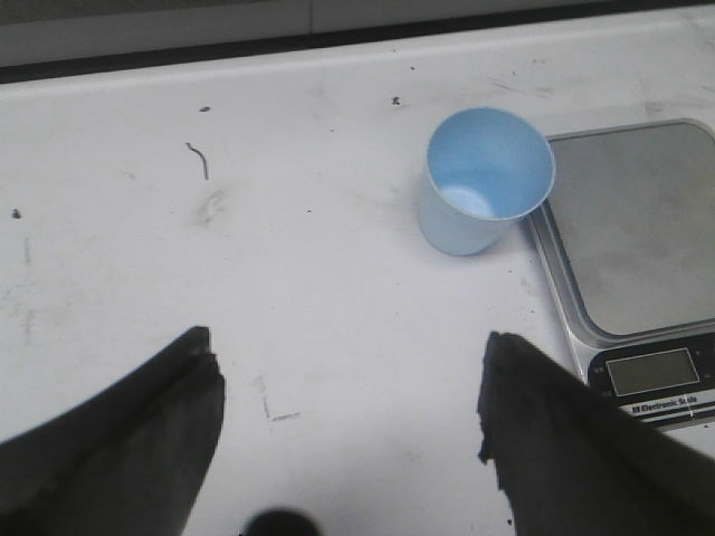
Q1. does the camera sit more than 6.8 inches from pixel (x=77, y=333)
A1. Yes.

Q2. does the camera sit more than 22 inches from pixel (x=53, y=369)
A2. No.

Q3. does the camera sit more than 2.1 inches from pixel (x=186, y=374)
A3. Yes.

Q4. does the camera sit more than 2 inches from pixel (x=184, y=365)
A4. Yes.

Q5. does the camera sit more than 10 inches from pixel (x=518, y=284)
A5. Yes.

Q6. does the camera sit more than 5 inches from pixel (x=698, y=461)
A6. No.

